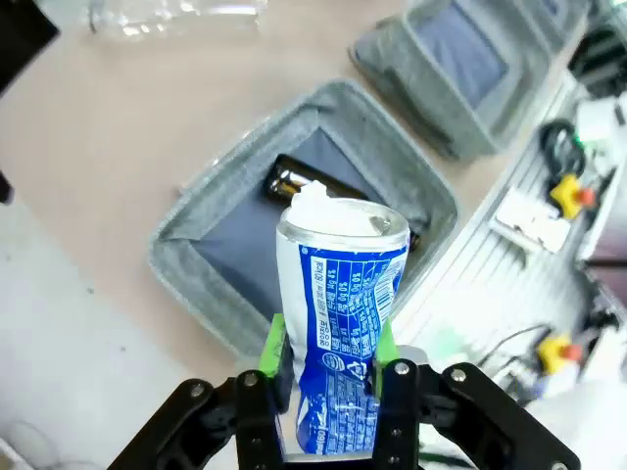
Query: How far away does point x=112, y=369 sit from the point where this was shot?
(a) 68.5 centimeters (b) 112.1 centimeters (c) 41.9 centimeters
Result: b
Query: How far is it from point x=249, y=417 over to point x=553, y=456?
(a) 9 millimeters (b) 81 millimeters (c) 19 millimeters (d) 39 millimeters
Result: b
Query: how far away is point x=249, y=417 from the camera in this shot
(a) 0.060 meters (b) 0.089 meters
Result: b
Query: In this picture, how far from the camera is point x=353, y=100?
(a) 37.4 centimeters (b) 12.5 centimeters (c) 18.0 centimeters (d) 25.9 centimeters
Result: a
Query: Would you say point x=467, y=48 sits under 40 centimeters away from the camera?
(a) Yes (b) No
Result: b
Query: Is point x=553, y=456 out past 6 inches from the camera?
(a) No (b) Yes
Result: a
